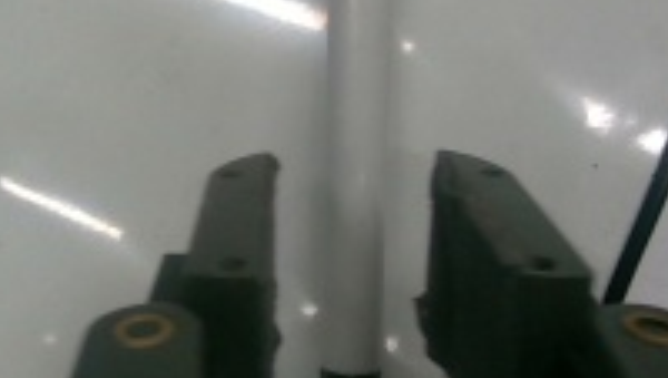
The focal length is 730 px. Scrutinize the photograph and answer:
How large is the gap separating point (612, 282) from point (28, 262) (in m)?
0.10

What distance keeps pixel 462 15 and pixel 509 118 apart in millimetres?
18

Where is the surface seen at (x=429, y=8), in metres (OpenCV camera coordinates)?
(0.015, -0.030, 0.120)

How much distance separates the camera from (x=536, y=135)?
0.12 meters

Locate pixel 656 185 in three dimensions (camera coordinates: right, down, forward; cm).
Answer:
(5.0, -0.1, 11.7)

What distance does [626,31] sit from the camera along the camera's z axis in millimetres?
116

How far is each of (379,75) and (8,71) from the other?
7.3 cm

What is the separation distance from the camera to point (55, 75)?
0.13 m

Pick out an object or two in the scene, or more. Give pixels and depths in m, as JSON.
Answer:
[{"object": "marker", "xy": [362, 108], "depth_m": 0.097}]

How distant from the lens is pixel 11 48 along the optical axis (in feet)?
0.42

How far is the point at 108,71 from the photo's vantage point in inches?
5.01

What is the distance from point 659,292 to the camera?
23.4 cm

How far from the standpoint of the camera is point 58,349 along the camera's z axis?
0.13 m

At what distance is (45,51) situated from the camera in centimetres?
12.9

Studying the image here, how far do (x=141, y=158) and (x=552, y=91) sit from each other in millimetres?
70
